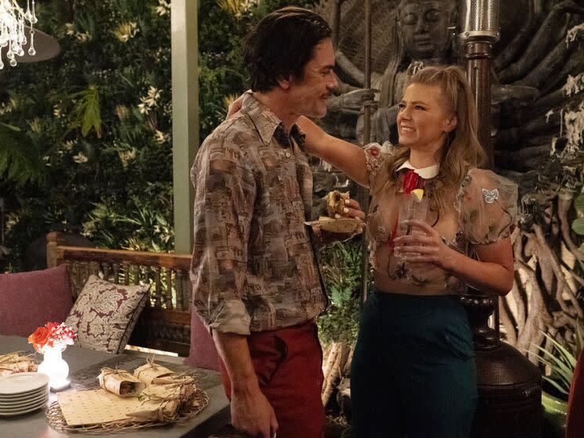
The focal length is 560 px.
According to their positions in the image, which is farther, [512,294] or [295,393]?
[512,294]

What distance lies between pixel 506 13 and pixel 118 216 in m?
3.02

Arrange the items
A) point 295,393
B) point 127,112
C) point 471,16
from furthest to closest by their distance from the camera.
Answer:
point 127,112
point 471,16
point 295,393

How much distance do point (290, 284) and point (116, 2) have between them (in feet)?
11.9

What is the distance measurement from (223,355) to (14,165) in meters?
3.75

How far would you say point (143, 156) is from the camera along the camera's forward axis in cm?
421

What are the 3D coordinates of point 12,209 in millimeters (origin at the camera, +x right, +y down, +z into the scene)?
(-2436, -85, 4897)

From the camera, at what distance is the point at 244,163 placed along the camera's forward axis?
4.06 feet

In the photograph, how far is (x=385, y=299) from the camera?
5.36ft

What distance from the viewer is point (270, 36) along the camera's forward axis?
1.29 m

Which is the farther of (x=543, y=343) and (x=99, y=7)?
(x=99, y=7)

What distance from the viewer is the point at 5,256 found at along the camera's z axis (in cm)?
489

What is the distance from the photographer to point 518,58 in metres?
2.90

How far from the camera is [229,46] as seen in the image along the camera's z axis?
3.87 meters

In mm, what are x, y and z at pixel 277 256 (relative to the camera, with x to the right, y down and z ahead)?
(-33, 88, 1302)

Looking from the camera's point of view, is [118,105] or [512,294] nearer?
[512,294]

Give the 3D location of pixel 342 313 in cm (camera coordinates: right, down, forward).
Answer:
(30, 57, 341)

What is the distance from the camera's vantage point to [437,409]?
1517 mm

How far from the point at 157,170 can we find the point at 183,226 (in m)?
0.97

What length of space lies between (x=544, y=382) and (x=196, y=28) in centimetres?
278

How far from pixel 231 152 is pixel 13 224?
14.0ft

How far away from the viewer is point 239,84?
386 centimetres

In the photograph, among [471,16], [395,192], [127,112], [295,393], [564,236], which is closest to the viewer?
[295,393]
